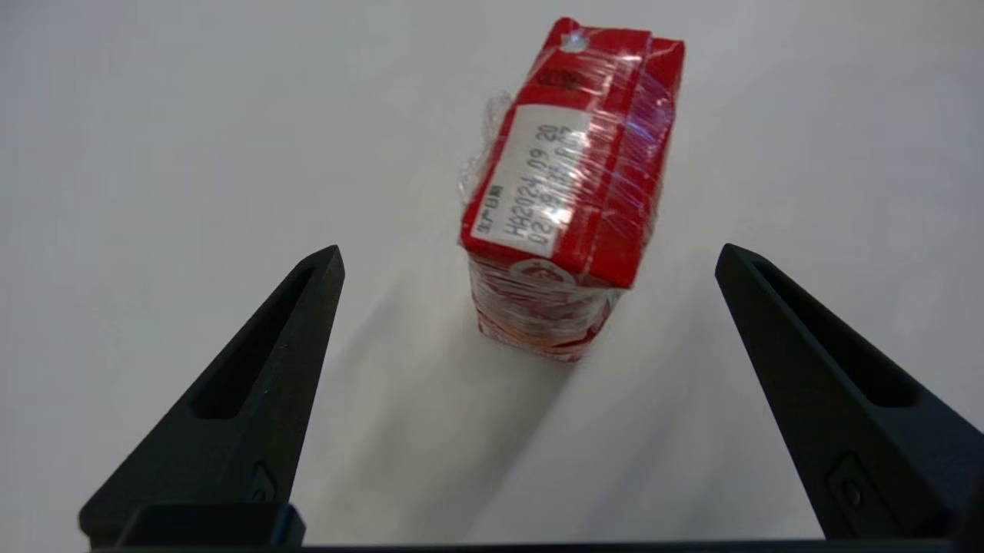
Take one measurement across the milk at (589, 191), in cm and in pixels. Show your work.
True size: about 3.2 cm
Opposite edges: (481, 156), (656, 213)
Size in pixels = sqrt((656 - 481)^2 + (213 - 156)^2) = 184 px
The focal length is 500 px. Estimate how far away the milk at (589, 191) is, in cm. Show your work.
Distance from the camera = focal length * true size / size in pixels = 500 * 3.2 / 184 = 8.7 cm
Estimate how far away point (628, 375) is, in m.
0.158
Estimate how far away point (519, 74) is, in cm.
18.9
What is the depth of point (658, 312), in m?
0.163
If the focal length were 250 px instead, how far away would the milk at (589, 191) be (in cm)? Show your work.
Distance from the camera = focal length * true size / size in pixels = 250 * 3.2 / 184 = 4.3 cm
